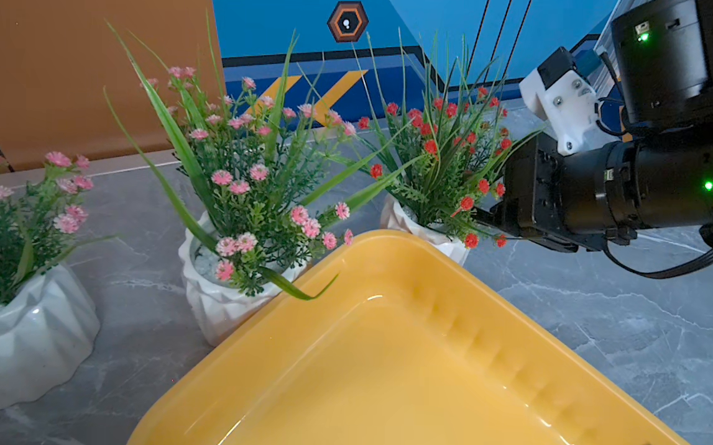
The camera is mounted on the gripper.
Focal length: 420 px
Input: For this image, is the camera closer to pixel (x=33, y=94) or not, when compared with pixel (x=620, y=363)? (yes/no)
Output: No
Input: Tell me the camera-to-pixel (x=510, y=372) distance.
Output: 13.2 in
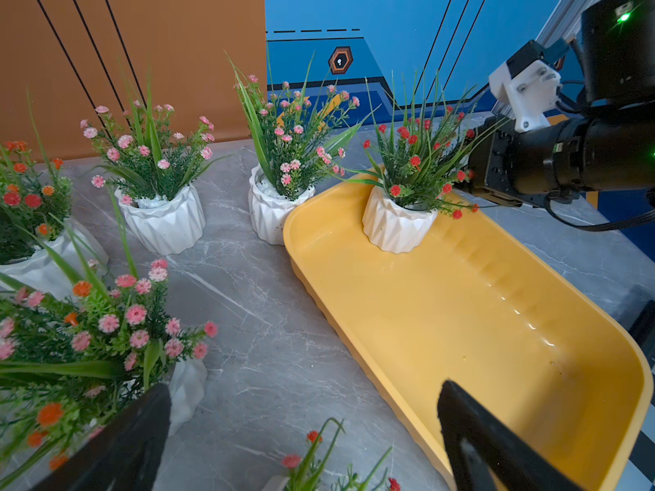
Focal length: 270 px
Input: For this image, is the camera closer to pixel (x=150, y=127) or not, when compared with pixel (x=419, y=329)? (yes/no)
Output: Yes
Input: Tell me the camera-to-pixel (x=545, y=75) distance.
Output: 11.2 in
